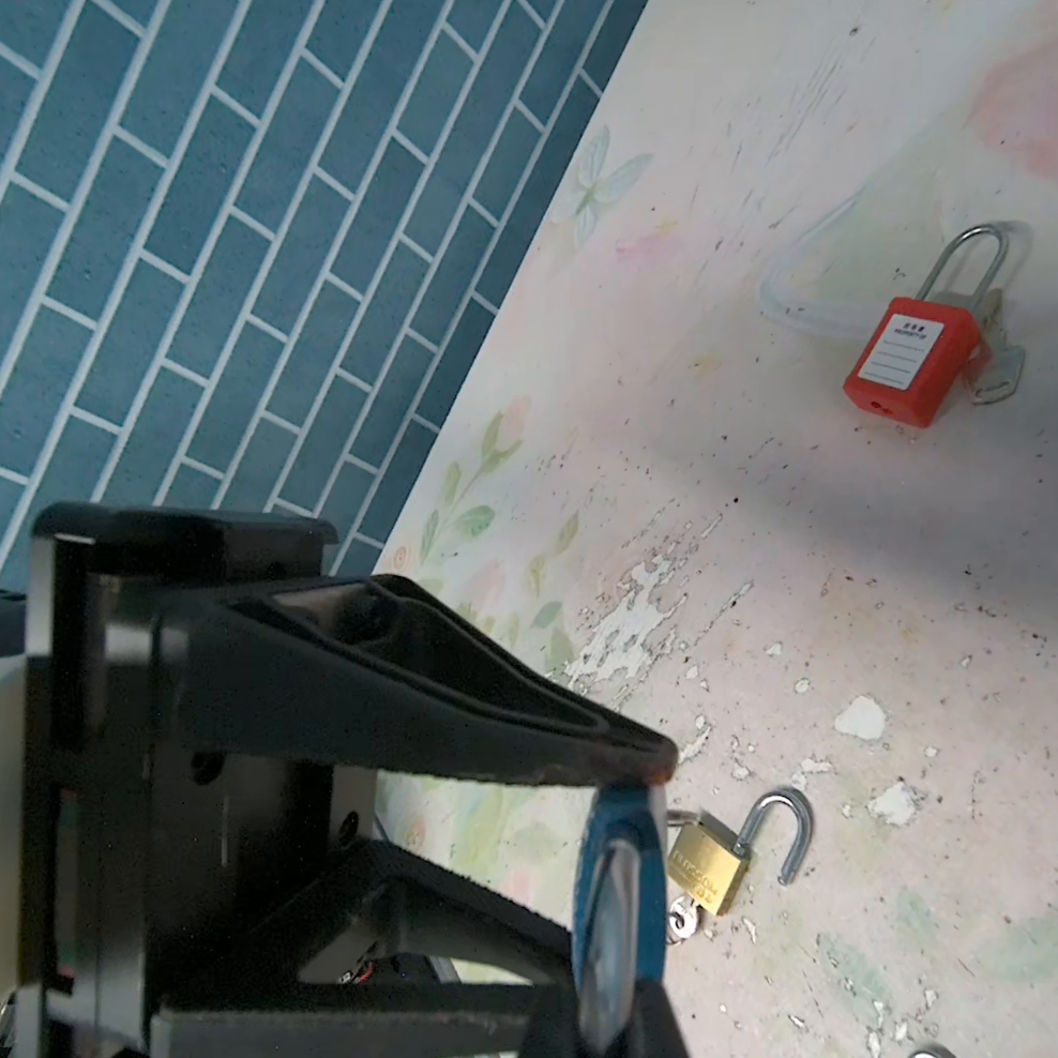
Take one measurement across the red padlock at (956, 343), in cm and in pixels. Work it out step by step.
Actual span ≈ 4.4 cm
Edges: (909, 298), (982, 369)
Span in the image = √((982 − 909)² + (369 − 298)²) = 102 px
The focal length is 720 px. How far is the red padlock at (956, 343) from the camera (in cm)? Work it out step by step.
Depth = focal length × actual span / span in the image = 720 × 4.4 / 102 = 31.1 cm
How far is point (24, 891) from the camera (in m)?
0.116
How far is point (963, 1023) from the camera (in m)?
0.251
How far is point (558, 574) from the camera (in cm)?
48.1
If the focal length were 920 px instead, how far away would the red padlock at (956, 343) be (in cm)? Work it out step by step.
Depth = focal length × actual span / span in the image = 920 × 4.4 / 102 = 39.7 cm
